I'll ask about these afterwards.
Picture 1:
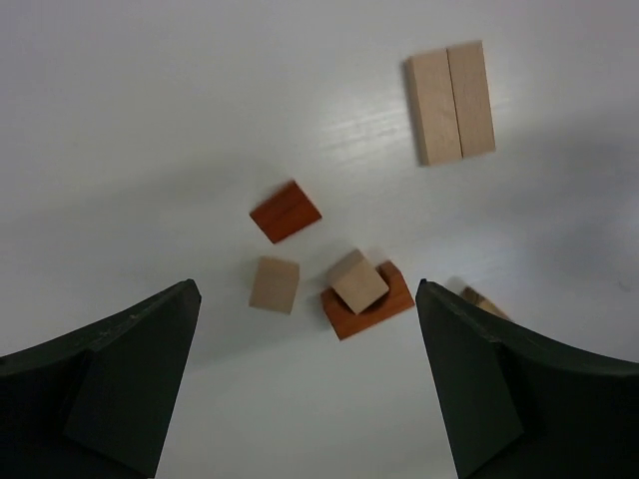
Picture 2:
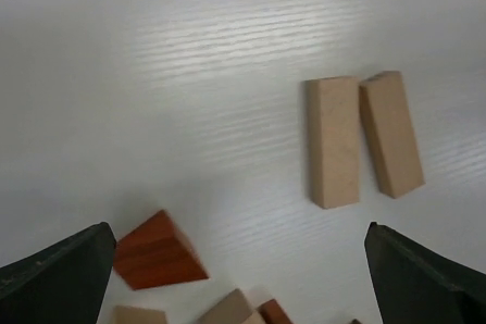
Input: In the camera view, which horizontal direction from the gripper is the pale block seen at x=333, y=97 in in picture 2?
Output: right
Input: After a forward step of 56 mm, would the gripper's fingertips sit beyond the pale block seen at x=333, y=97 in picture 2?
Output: nope
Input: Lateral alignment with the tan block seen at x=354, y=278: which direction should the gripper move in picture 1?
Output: right
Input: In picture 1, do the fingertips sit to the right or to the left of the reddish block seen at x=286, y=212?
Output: right
